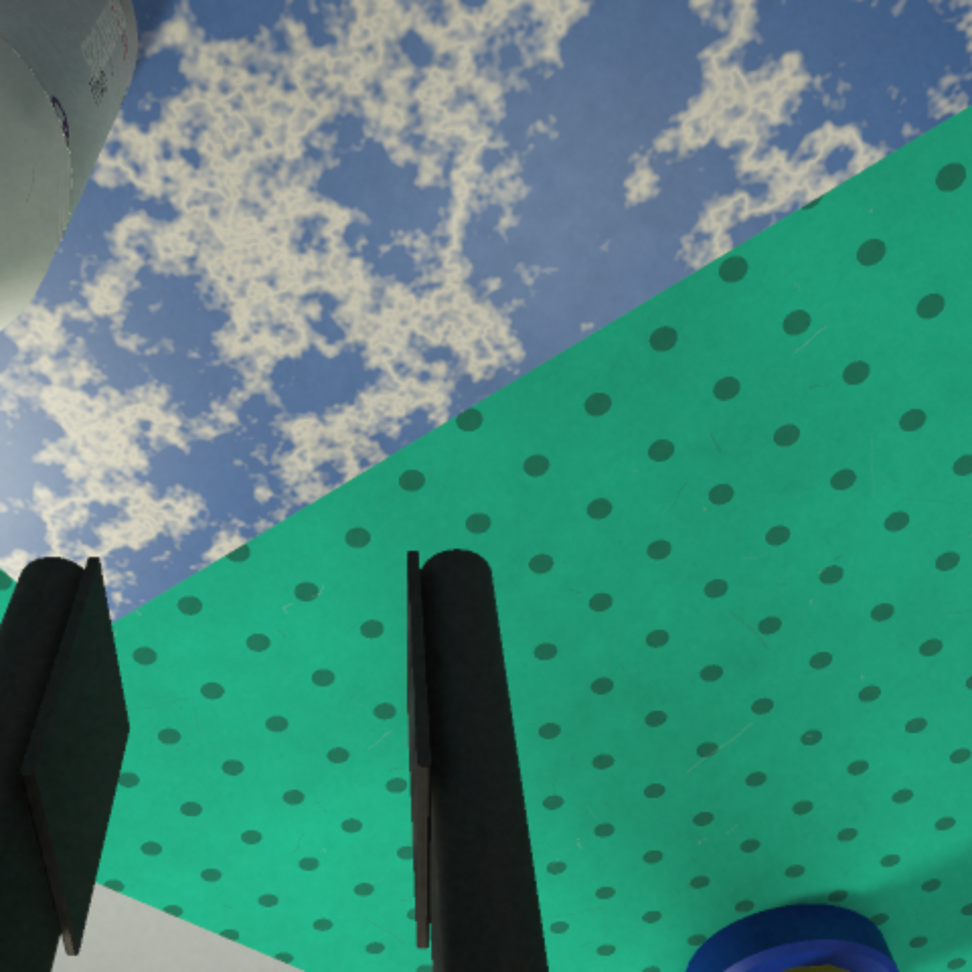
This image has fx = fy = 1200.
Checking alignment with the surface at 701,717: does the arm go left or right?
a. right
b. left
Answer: a
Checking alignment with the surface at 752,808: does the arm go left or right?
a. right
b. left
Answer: a
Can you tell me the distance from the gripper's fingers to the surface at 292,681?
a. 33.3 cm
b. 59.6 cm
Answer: a
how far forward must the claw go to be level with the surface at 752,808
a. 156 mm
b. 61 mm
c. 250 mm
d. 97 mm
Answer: c
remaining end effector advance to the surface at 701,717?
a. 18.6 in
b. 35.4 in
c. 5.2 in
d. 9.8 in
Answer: d
